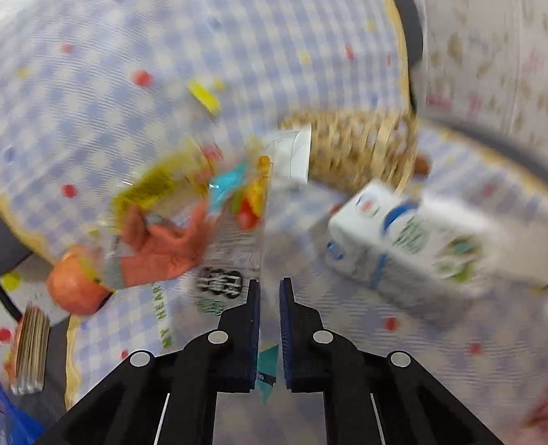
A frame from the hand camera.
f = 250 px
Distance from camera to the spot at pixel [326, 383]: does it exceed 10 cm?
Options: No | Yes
No
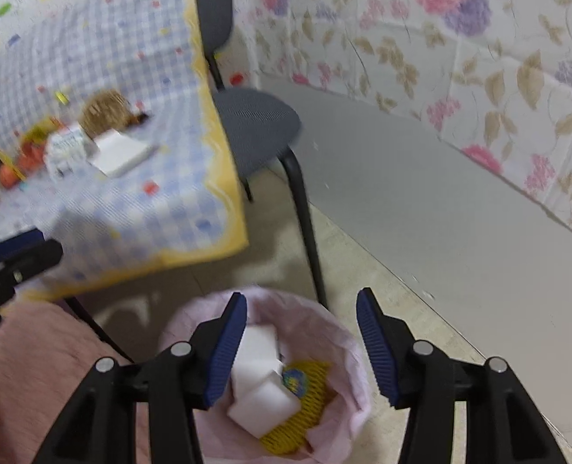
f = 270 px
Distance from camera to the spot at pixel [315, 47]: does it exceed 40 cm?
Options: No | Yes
Yes
